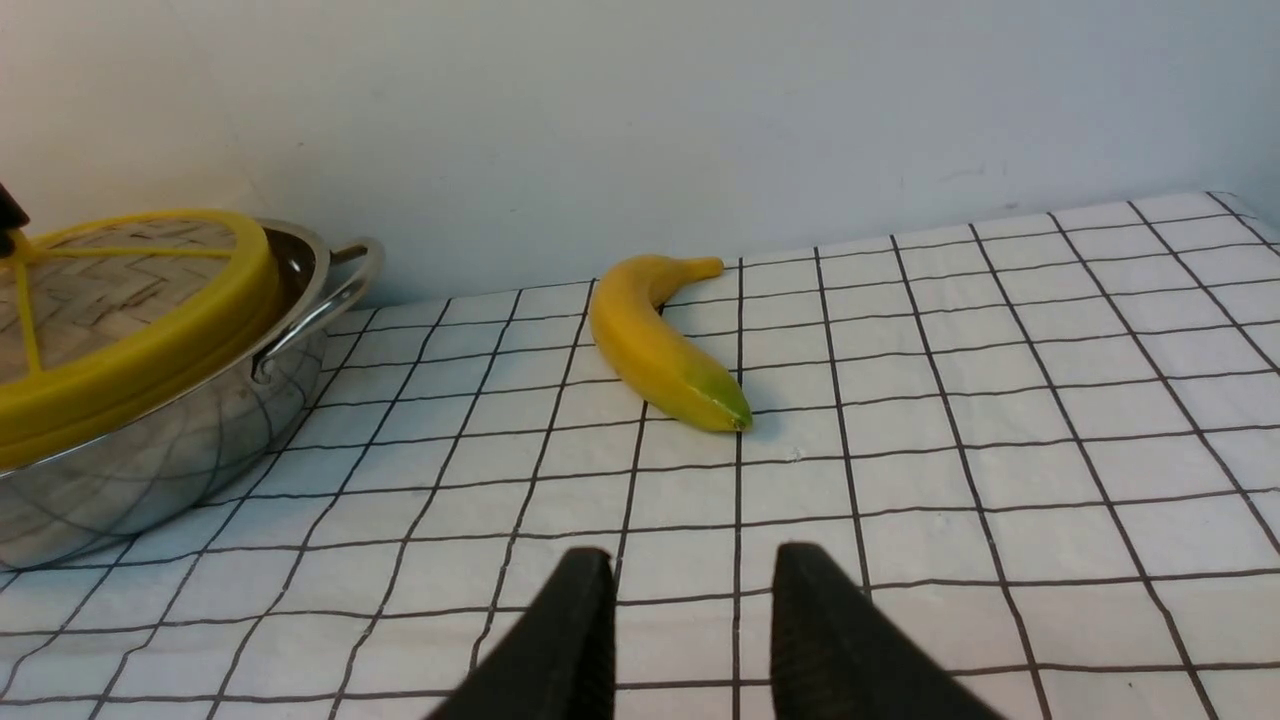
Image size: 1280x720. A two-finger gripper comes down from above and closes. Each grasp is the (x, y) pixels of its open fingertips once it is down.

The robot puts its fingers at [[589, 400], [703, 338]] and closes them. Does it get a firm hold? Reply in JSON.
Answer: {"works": true}

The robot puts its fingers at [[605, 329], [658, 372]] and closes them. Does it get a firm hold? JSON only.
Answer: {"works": false, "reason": "too_narrow"}

